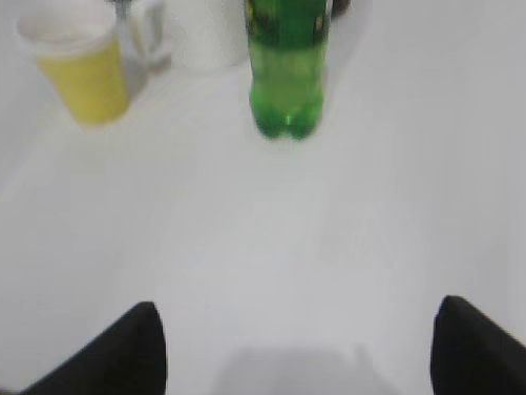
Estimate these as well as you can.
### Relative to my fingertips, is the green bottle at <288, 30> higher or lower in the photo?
Higher

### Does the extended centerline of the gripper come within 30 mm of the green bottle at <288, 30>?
No

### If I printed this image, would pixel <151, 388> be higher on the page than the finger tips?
No

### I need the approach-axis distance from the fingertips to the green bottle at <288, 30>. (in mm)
215 mm

